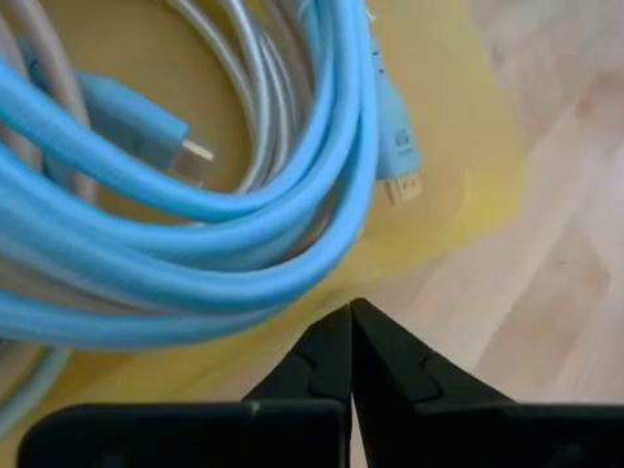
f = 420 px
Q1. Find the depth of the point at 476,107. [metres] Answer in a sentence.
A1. The depth of the point at 476,107 is 0.180m.

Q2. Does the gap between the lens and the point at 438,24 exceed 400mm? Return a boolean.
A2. false

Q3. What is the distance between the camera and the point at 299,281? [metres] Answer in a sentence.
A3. Looking through the camera, the point at 299,281 is about 0.083m away.

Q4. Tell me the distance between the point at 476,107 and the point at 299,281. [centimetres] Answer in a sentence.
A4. The actual distance between the point at 476,107 and the point at 299,281 is close to 13.7cm.

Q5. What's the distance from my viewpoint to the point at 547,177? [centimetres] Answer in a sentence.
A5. From the lens, the point at 547,177 is about 19.5cm away.

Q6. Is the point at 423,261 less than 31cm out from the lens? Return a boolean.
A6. true

